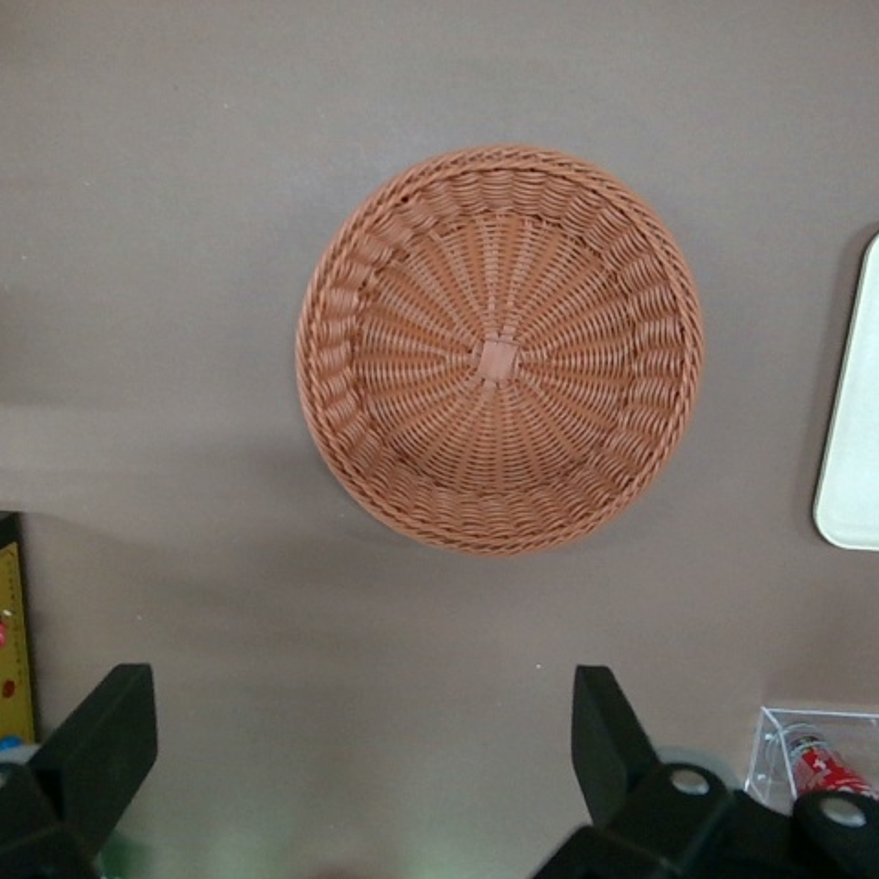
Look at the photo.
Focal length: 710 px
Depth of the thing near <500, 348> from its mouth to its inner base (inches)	1.8
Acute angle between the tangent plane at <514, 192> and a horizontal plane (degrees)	54
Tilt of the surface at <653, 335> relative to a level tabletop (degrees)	53
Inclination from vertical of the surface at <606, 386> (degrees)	81
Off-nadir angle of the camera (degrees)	11
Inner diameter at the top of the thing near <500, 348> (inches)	10.8
